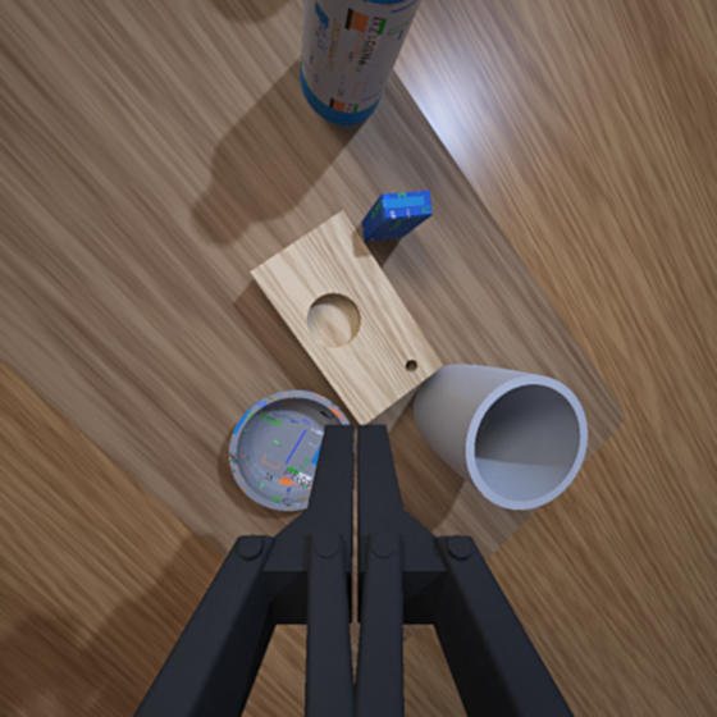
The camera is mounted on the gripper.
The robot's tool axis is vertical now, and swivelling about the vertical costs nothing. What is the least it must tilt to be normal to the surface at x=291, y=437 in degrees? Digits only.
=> 0
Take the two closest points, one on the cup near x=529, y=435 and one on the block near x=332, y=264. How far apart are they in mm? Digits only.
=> 7
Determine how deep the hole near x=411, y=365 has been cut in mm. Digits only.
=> 16
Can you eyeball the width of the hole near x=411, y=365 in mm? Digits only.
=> 9
